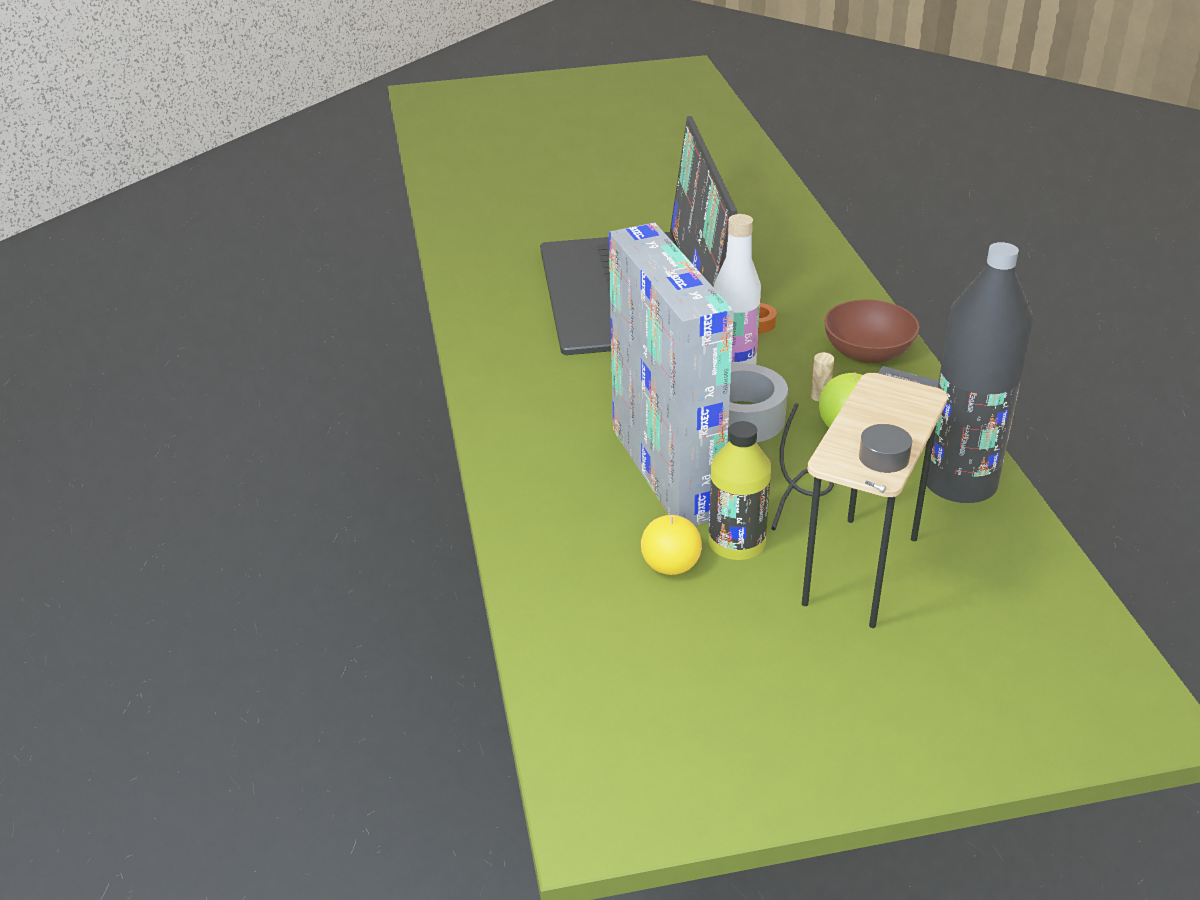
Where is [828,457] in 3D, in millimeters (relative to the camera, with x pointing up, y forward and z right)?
(-7, 1263, 225)

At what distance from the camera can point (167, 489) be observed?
2.795 metres

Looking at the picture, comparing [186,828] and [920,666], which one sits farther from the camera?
[186,828]

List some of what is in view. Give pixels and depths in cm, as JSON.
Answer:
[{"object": "bottle", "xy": [741, 289], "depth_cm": 162.1}]

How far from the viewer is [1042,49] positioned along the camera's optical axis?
452.3 centimetres

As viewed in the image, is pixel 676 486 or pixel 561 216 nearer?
pixel 676 486

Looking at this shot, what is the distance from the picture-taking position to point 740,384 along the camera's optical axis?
166.6cm

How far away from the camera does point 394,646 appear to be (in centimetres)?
240.3

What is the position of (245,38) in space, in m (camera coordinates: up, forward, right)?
(1.340, 4.178, -1.154)

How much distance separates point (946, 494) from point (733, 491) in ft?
0.965

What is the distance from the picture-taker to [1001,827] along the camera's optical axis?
205.4 centimetres

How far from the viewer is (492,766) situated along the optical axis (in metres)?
2.174

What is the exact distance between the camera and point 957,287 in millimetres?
3407

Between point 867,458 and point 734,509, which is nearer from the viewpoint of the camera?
point 867,458

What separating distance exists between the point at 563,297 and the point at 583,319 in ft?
0.228

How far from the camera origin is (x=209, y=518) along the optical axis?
2.713 meters

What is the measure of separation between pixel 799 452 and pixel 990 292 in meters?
0.331

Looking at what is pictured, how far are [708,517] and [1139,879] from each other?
3.402 ft
